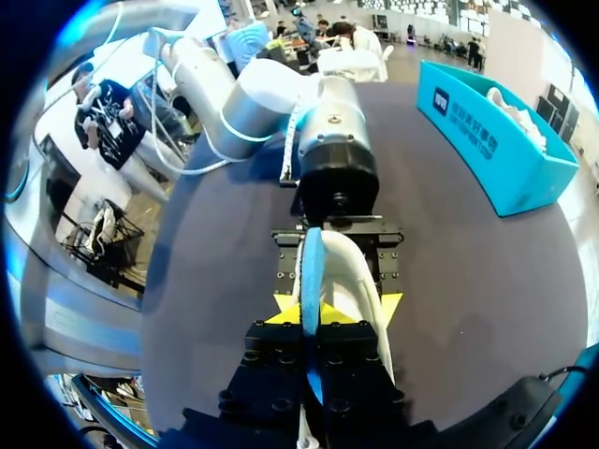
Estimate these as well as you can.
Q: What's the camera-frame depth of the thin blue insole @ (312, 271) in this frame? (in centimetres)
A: 9.9
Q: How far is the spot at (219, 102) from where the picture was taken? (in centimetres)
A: 23.0
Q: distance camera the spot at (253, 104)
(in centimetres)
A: 20.1
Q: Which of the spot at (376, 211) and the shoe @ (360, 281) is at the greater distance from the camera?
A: spot at (376, 211)
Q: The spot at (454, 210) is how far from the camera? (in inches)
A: 9.4
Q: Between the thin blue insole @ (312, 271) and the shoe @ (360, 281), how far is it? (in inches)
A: 1.8
